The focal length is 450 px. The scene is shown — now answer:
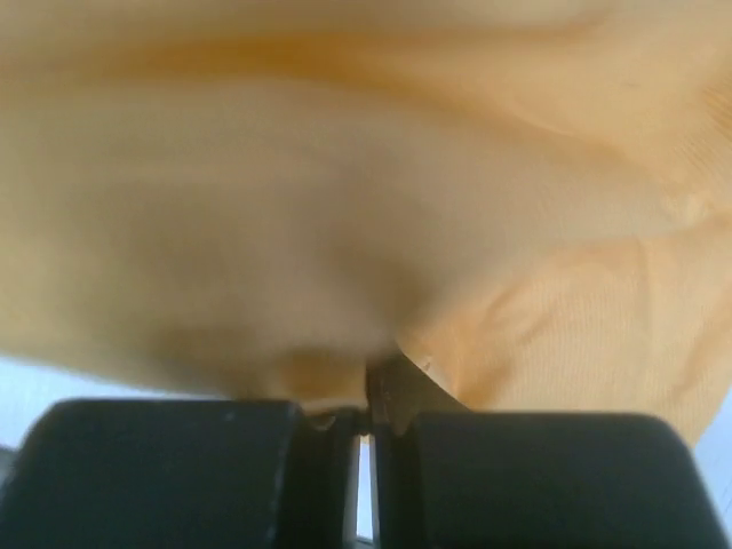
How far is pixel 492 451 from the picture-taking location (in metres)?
0.032

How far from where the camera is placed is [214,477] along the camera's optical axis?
1.21 inches

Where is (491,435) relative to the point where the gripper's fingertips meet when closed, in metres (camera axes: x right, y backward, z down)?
(0.010, 0.117, -0.006)

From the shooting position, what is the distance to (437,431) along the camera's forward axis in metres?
0.033

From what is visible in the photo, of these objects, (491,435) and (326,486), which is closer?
(491,435)

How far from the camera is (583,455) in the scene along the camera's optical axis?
0.103 ft

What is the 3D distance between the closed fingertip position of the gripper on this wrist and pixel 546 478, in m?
0.120

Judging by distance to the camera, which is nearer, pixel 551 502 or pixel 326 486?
pixel 551 502

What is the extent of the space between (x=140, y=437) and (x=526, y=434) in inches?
1.12

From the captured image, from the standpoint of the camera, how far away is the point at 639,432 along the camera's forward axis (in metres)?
0.033

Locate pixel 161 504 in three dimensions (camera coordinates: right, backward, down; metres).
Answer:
(-0.014, -0.030, 0.015)

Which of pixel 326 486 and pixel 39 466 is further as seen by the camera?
pixel 326 486

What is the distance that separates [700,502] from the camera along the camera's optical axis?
3.0 cm

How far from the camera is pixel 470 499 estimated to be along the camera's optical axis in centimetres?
3.0

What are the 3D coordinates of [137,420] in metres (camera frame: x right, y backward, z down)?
(-0.017, -0.033, 0.011)

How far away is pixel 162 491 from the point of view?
0.030 metres

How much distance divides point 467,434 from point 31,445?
1.26 inches

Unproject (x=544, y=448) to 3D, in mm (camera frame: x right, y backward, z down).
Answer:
(13, -32, 12)

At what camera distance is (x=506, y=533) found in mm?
29
